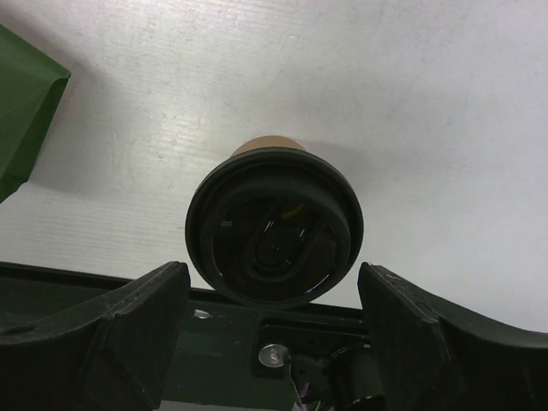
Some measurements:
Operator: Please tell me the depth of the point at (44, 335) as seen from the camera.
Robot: approximately 6.0 cm
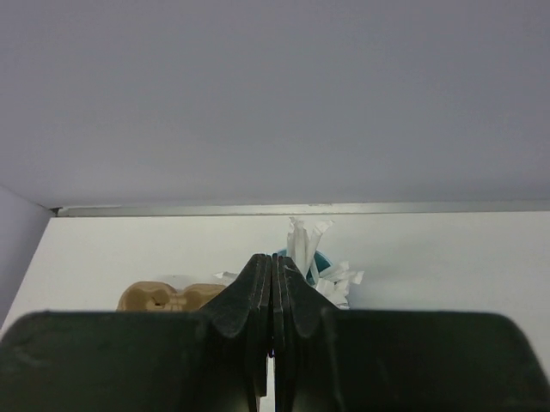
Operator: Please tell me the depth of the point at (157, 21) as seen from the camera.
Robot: approximately 32.6 cm
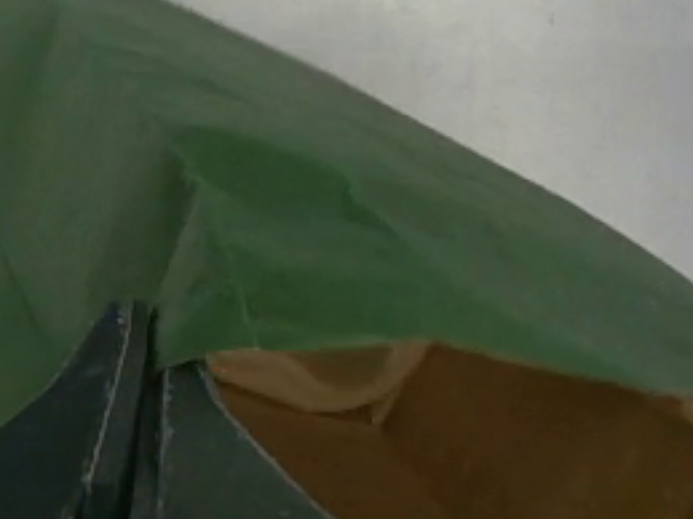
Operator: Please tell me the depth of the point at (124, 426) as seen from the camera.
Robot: approximately 9.8 cm
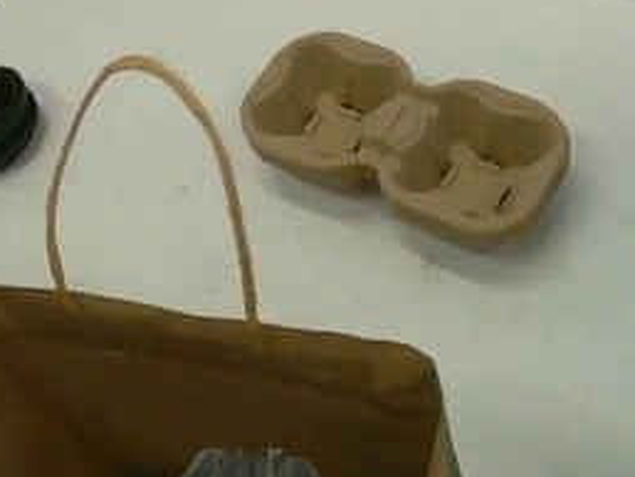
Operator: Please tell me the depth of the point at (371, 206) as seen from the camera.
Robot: approximately 67.7 cm
